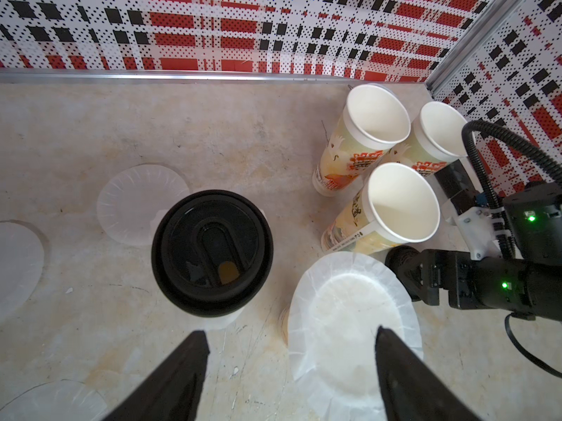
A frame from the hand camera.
How far apart are the fingertips and the lidded cup at (212, 251)?
(A) 9 cm
(B) 18 cm
(A) 9 cm
What's the approach distance from the fingertips to the round paper at (347, 316)?
(A) 7 cm
(B) 4 cm
(A) 7 cm
Should the end effector go left or right so it's aligned with the round paper at (347, 316)?
(A) left
(B) right
(B) right
